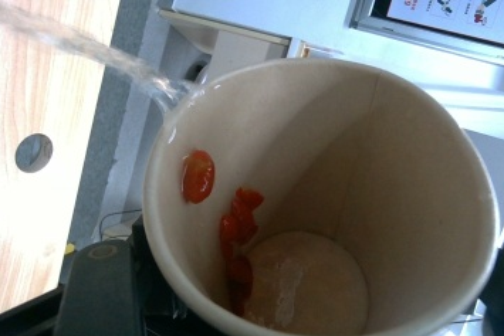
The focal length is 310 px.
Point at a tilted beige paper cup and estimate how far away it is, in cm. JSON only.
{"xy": [318, 199], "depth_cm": 16.2}
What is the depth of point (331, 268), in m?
0.16
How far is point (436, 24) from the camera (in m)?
1.29
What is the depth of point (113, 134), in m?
1.43
